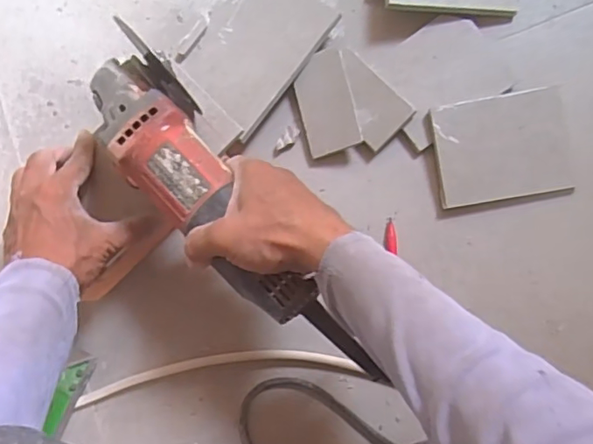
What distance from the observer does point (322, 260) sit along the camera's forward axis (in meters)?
0.336

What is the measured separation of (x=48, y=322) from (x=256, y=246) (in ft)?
0.537

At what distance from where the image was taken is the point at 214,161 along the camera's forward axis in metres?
0.408

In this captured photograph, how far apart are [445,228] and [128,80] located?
302 mm

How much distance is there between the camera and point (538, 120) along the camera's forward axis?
19.22 inches

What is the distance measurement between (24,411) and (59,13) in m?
0.414

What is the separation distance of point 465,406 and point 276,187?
18.2 cm

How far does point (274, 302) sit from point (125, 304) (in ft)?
0.707

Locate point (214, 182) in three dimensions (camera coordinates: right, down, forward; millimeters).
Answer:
(-60, -29, 398)

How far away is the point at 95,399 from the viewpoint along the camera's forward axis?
523 mm

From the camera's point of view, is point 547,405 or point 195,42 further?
point 195,42

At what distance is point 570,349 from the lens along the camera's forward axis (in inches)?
18.91

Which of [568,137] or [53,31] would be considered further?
[53,31]

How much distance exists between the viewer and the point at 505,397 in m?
0.265

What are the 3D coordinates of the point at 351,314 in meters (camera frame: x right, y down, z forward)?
(0.033, 0.057, 0.334)

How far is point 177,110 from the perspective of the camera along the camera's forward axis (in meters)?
0.413

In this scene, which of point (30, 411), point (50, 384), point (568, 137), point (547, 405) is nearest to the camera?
point (547, 405)

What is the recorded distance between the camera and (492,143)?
1.610ft

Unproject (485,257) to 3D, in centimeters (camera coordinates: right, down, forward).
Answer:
(17.1, 3.2, 49.6)

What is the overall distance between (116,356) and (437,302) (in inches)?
13.75

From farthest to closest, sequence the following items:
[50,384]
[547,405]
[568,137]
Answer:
1. [568,137]
2. [50,384]
3. [547,405]

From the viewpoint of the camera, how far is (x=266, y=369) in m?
0.513

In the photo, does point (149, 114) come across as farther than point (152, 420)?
No
